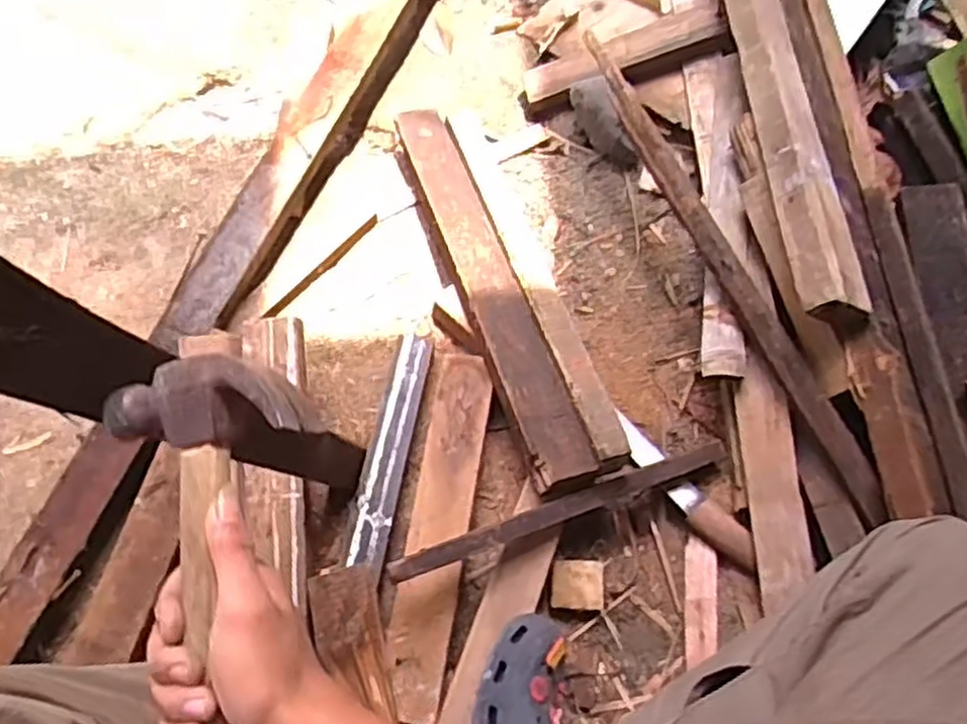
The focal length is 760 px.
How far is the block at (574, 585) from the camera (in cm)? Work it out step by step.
Edge pixels: (550, 585), (604, 585)
Real size ≈ 5.9 cm
Size in the image = 604 − 550 = 54 px
Distance from the camera = focal length × real size ÷ size in the image = 760 × 5.9 ÷ 54 = 83.0 cm
